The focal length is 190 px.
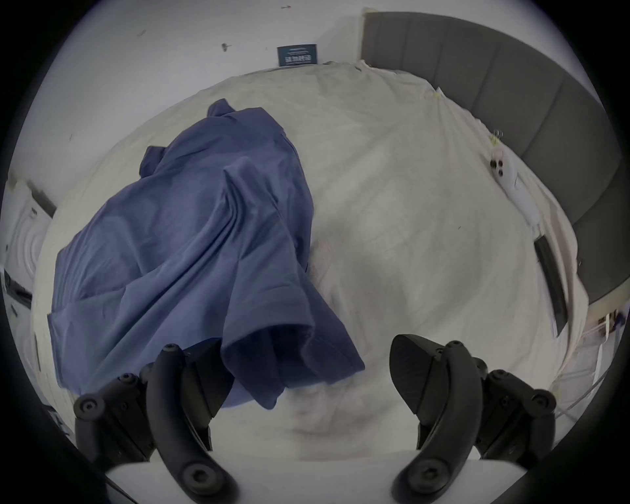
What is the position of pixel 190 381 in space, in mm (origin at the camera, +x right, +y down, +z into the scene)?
(-41, 42, 42)

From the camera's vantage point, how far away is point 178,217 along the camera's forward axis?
15.8 cm

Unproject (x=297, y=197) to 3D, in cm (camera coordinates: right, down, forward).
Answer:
(-1.6, -4.9, 16.1)

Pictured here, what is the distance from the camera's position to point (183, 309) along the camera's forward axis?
9.3 centimetres

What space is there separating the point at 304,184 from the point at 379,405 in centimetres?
19.5

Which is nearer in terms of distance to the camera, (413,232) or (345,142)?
(413,232)

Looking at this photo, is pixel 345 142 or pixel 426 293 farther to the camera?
pixel 345 142

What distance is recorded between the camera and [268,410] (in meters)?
0.098

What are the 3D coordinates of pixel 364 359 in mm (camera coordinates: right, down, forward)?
(34, 74, 112)

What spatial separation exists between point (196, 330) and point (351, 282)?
109 mm

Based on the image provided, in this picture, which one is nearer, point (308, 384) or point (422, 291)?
point (308, 384)

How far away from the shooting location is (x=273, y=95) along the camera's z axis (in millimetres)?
290

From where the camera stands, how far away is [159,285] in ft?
0.316

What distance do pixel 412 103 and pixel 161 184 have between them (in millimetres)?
447

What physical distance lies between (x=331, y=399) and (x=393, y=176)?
0.207 metres

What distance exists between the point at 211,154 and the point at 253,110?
0.277ft

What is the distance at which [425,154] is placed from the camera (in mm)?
190

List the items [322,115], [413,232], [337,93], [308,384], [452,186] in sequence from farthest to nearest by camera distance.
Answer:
[337,93]
[322,115]
[452,186]
[413,232]
[308,384]

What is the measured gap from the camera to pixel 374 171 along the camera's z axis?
177mm

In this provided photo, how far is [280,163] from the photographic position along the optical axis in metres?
0.173

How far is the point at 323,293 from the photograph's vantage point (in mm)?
132

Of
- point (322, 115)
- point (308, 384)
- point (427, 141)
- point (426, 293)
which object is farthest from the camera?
point (322, 115)

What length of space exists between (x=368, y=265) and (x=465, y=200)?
0.490 feet
